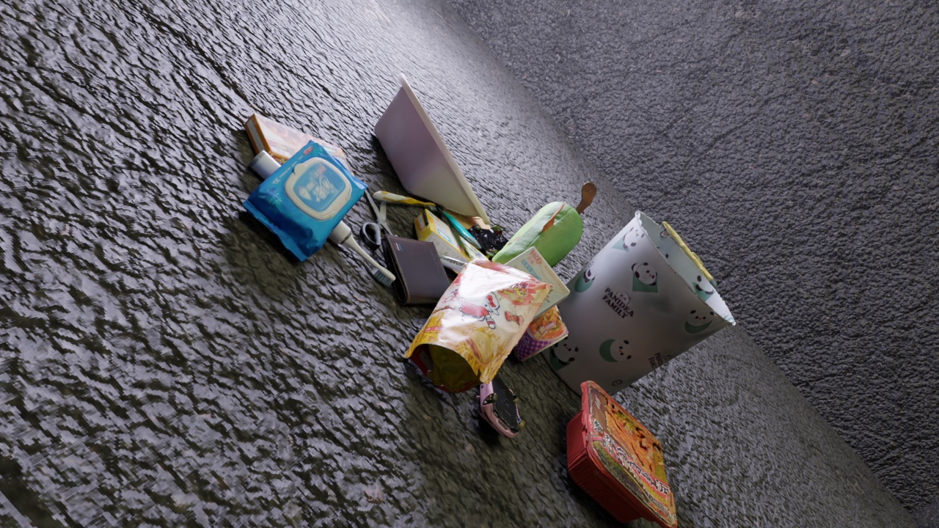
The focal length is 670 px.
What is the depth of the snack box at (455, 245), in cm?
103.3
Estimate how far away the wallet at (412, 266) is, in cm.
90.0
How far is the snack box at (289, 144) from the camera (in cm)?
88.9
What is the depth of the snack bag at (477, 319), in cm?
82.3
